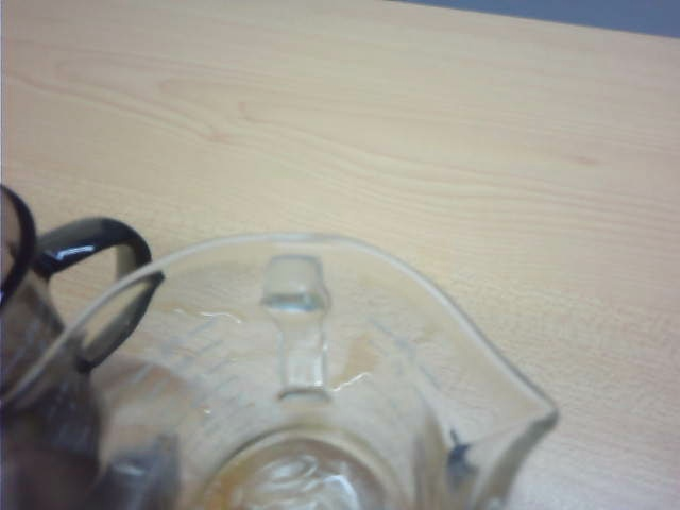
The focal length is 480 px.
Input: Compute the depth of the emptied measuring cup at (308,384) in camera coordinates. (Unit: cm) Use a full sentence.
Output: The emptied measuring cup at (308,384) has a depth from the camera of 14.0 cm.
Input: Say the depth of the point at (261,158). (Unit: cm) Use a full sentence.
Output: The depth of the point at (261,158) is 21.1 cm.
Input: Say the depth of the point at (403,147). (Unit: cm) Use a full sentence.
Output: Looking through the camera, the point at (403,147) is about 22.3 cm away.
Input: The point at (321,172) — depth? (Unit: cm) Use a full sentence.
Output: The point at (321,172) sits 20.5 cm from the camera.
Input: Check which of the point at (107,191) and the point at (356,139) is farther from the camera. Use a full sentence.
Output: Of the point at (107,191) and the point at (356,139), the camera is farther from the point at (356,139).
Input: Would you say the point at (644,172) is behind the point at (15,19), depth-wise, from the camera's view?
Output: No.
